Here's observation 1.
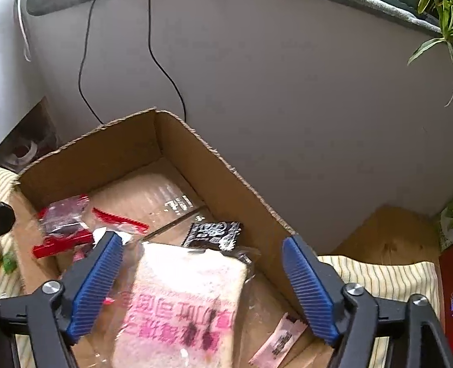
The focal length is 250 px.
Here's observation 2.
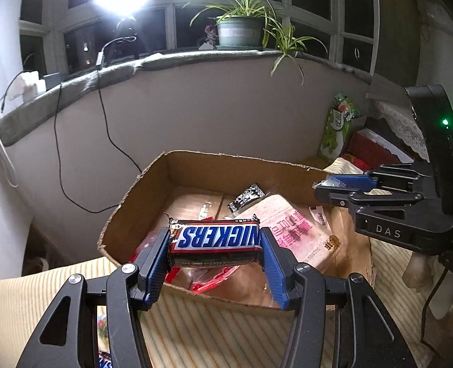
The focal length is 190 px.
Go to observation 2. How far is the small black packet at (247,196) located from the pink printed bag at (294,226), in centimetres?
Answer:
7.6 centimetres
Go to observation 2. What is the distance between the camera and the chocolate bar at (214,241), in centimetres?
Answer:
10.1 centimetres
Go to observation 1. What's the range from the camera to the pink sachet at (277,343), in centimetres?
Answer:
16.1 centimetres
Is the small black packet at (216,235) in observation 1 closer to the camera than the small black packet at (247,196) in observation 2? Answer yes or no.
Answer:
Yes
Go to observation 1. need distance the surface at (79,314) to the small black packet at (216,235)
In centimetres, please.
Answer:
13.7 centimetres
